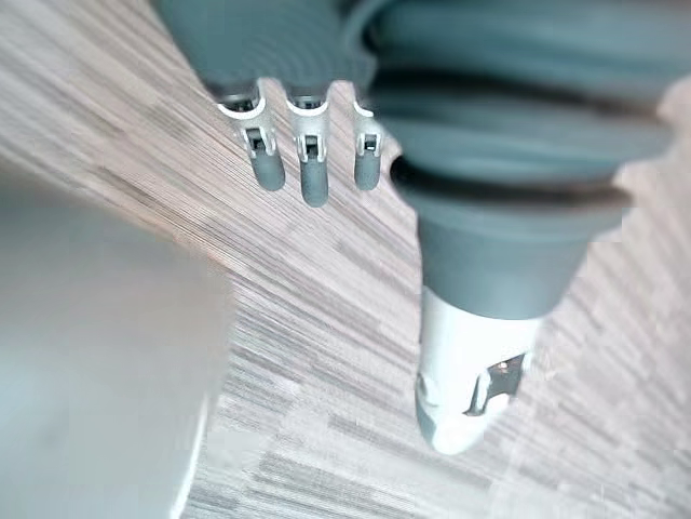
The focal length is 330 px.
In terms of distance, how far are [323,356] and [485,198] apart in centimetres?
55.8

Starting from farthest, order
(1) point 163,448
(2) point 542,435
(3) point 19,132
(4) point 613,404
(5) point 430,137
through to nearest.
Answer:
(4) point 613,404 → (2) point 542,435 → (3) point 19,132 → (1) point 163,448 → (5) point 430,137

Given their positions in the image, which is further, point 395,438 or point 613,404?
point 613,404

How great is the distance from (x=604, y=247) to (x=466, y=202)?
1364 millimetres

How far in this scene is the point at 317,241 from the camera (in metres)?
0.593

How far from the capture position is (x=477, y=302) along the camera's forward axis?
85 mm

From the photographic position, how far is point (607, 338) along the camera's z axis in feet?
3.673

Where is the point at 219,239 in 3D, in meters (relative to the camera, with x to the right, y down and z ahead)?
(-0.209, -0.044, 0.510)

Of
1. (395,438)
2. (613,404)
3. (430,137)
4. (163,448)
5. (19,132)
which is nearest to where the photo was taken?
(430,137)

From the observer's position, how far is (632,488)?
3.851 ft

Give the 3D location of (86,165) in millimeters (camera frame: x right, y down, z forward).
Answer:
(-351, -133, 433)

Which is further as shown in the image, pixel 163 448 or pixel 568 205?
pixel 163 448

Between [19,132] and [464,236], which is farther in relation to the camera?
[19,132]

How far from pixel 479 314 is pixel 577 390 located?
1.183 meters

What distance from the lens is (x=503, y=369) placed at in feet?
0.440

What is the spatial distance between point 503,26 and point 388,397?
0.673m

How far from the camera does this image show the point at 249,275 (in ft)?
1.739

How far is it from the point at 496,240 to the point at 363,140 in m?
0.132

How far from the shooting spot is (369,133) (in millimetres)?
173

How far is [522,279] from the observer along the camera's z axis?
7.5 cm

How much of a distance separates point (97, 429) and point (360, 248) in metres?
0.562

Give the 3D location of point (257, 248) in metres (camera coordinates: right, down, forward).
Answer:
(-0.159, -0.032, 0.538)

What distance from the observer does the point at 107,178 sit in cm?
44.4
